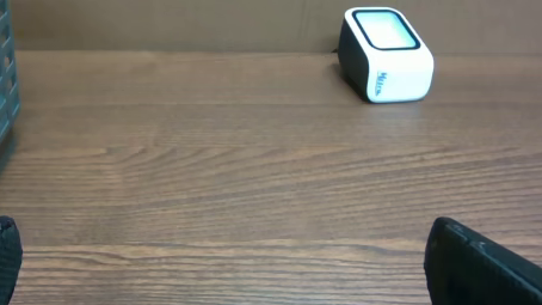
Distance, please: fingertips to the white barcode scanner. [cm] Answer: 43.7 centimetres
